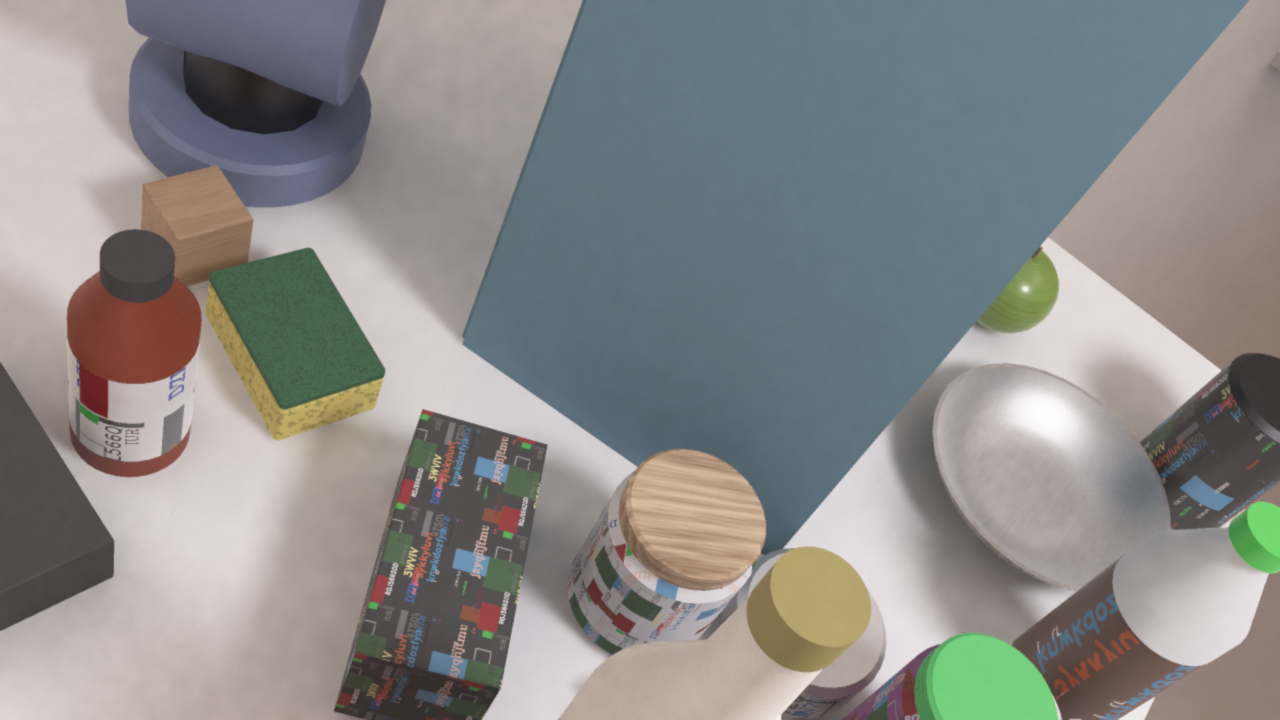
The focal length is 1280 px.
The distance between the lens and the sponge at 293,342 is 66 cm.
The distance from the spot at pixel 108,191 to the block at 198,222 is 8 cm.
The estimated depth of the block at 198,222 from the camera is 68 cm.
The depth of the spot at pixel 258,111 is 73 cm.
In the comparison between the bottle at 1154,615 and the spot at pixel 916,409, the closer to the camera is the bottle at 1154,615.
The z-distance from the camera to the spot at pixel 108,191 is 73 cm.
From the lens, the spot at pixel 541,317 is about 70 cm away.
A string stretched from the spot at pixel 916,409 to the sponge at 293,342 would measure 40 cm.
